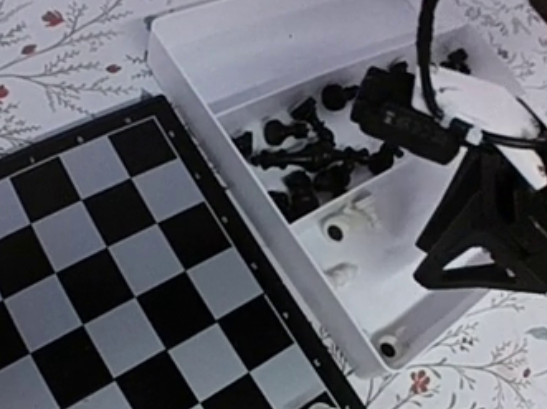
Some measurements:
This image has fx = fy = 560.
Along the camera's viewing axis, pixel (435, 223) is 12.5 inches out.
Along the camera's viewing axis, pixel (123, 269) is 11.5 inches out.
Along the camera's viewing axis, pixel (106, 149) is 12.6 inches out.
Along the camera's viewing axis, pixel (375, 81) is 10.0 inches out.
Along the camera's viewing axis, pixel (232, 205) is 13.0 inches out.
